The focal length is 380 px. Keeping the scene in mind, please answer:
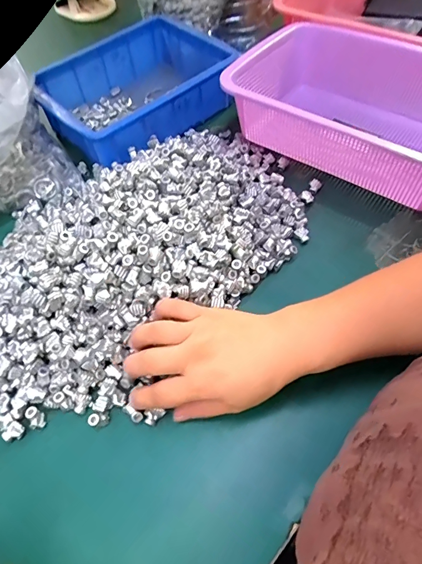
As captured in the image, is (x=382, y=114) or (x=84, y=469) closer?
(x=84, y=469)

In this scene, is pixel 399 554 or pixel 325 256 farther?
pixel 325 256

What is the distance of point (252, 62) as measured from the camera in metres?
0.462

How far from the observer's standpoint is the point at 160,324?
300 mm

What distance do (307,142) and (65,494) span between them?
41.2 centimetres

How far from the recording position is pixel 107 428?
0.320 metres

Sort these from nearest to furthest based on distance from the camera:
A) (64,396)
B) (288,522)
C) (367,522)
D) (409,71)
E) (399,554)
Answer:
(399,554)
(367,522)
(288,522)
(64,396)
(409,71)

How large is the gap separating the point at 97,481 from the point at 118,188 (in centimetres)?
26.9

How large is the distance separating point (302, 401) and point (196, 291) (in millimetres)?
130

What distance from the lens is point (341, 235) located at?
1.375ft

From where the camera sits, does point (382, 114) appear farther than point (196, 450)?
Yes

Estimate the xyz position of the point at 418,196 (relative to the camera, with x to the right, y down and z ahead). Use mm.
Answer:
(218, -90, 398)

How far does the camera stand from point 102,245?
34.1 cm

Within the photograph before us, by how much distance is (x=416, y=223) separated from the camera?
430mm

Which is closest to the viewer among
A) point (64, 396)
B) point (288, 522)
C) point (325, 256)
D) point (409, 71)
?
point (288, 522)

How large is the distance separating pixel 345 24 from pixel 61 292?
1.626 feet

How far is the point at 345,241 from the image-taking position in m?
0.417

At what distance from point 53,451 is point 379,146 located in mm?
401

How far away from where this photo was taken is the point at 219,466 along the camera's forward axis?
30.3 centimetres

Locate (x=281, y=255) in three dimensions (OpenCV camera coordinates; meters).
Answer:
(0.073, -0.027, 0.394)

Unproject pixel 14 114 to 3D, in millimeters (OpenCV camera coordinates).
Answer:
(-186, -158, 357)

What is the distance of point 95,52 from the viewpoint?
0.519 meters

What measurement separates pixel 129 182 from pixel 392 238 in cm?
29.0
